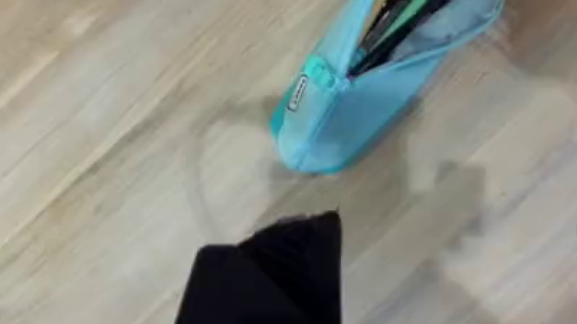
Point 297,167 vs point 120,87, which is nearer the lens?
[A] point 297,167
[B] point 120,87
A
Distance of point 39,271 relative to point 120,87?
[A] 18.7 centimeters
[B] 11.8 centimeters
A
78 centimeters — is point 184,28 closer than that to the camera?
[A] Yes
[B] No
A
